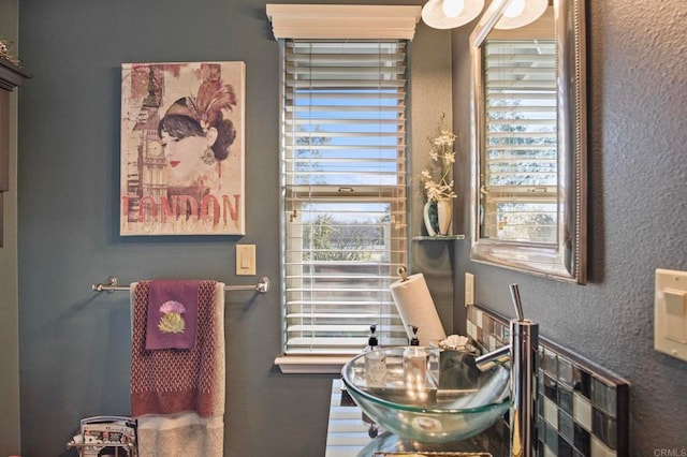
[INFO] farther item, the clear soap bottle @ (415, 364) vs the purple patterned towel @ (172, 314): The purple patterned towel.
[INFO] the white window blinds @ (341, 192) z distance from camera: 5.2 feet.
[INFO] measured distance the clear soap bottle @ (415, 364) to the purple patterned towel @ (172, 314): 2.8 feet.
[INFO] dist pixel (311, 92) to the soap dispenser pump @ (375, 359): 3.2 feet.
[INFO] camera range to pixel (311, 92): 5.2 feet.
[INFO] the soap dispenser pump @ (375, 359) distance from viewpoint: 3.6 feet.
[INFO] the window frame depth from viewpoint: 5.0 feet.
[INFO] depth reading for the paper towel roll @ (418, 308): 4.6 feet.
